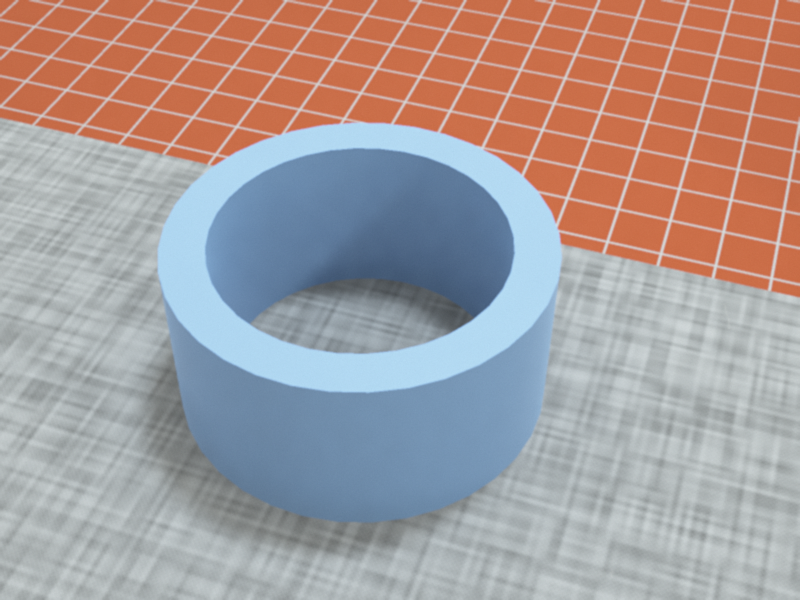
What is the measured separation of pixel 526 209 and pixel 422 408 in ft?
0.216

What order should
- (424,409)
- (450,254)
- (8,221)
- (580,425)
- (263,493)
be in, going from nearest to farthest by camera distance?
1. (424,409)
2. (263,493)
3. (580,425)
4. (450,254)
5. (8,221)

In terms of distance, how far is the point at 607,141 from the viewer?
1411 millimetres

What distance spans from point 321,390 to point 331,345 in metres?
0.076

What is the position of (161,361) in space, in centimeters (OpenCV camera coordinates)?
(-6.6, 1.7, 33.1)

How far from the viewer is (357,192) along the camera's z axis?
1.092 feet

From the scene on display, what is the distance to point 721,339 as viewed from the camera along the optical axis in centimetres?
33.8

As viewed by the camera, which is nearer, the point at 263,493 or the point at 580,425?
the point at 263,493

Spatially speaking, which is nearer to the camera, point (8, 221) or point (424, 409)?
point (424, 409)

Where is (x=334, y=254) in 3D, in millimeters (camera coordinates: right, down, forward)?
(-19, -13, 348)

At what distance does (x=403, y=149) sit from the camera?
322 millimetres

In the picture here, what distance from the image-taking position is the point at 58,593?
27.9cm

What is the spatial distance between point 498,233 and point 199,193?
78mm

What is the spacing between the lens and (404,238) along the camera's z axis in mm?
343

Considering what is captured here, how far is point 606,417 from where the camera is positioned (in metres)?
0.318

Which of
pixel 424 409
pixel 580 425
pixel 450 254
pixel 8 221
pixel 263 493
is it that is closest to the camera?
pixel 424 409

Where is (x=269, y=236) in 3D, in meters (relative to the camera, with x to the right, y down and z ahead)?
(-0.036, -0.018, 0.331)

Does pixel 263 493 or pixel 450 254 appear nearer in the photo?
pixel 263 493

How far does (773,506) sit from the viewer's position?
0.297m

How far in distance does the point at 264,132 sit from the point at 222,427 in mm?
1163

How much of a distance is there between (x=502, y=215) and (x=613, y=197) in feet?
3.469

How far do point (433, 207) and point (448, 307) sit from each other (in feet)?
0.108

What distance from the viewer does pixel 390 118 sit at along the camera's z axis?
144.2 centimetres
